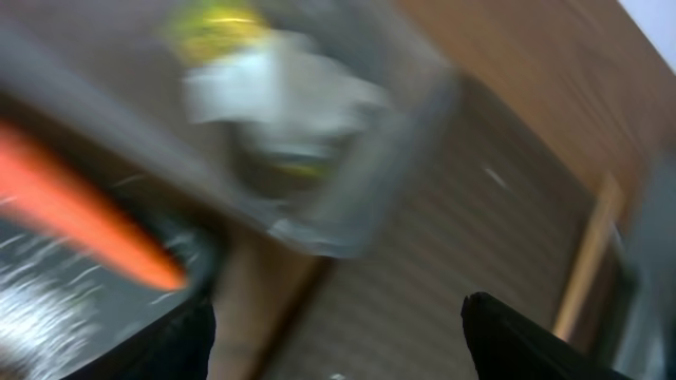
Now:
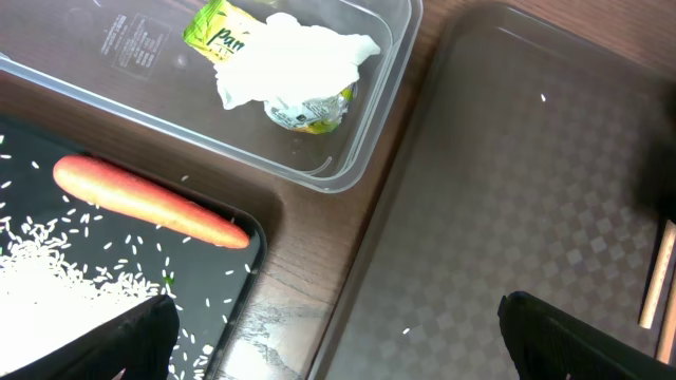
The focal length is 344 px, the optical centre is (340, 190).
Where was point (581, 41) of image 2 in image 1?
[537, 141]
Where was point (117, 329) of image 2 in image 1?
on the gripper
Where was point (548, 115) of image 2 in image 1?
[500, 198]
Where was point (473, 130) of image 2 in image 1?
[440, 197]
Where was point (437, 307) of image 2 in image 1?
[373, 358]
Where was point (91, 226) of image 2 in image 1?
out of view
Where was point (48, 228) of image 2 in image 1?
out of view
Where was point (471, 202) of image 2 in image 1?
[423, 263]
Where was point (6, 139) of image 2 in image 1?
out of view
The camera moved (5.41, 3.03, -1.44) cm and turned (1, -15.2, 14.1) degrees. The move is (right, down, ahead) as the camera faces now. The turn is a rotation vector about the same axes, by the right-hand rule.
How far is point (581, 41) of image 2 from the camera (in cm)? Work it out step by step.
Same point in image 1: (537, 141)
Lens distortion: small
Corrected for the turn = (537, 141) rotated by (-1, 15.2, -14.1) degrees = (658, 68)
Parallax in x = 658 - 581 = 77 px
Pixels from centre = 658 - 340 = 318 px
Depth = (focal length * move right - pixels from centre * move ahead) / parallax = (344 * 5.41 - 318 * (-1.44)) / 77 = (1861.04 - (-457.92)) / 77 = 2318.96 / 77 = 30.1 cm
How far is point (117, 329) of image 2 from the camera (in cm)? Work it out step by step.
Same point in image 1: it moves with the camera, so can't triangulate
Estimated depth: about 7.2 cm
